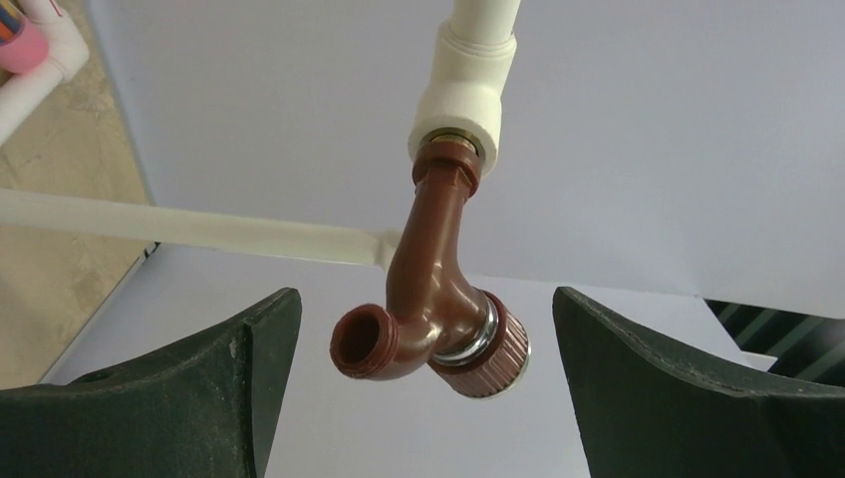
* **the white T-fitting seen at (466, 92) left/right of gripper:** right
* **fingertips → the reddish-brown faucet seen at (438, 299) (inches):** 0.5
